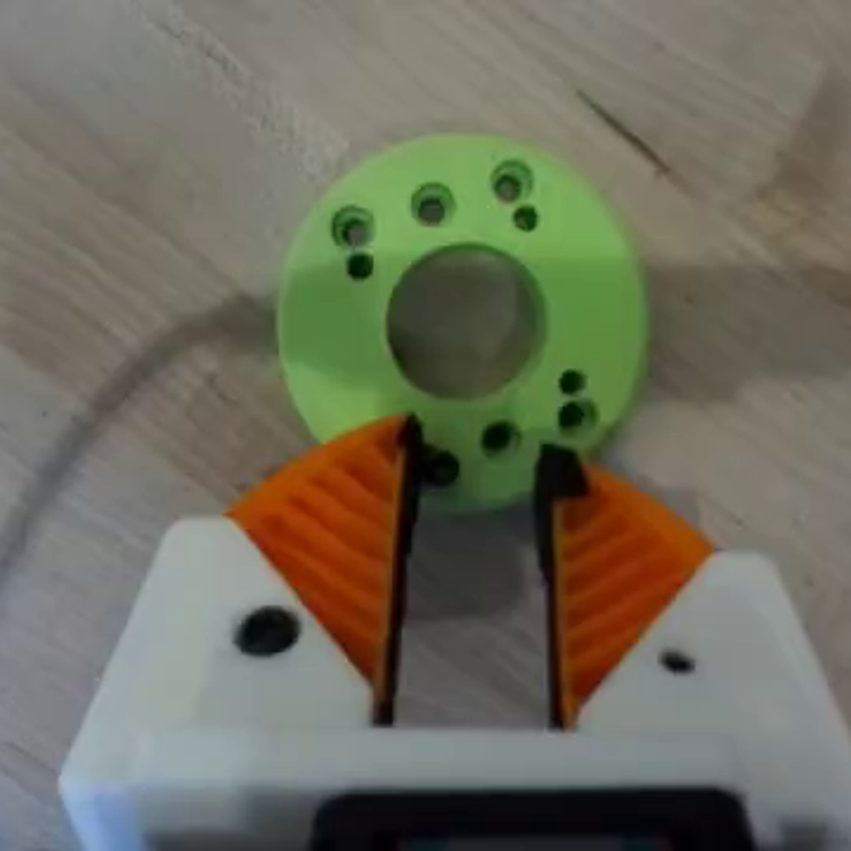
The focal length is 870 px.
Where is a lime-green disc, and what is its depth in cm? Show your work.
Pixel: (514, 204)
Endpoints: (304, 224), (627, 406)
Span in pixels = √((627 − 304)² + (406 − 224)²) = 371 px
Real span ≈ 8.8 cm
Distance from the camera = focal length × real span / span in pixels = 870 × 8.8 / 371 = 20.6 cm
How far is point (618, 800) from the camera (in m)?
0.106
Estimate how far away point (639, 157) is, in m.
0.219
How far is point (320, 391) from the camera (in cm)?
20.2
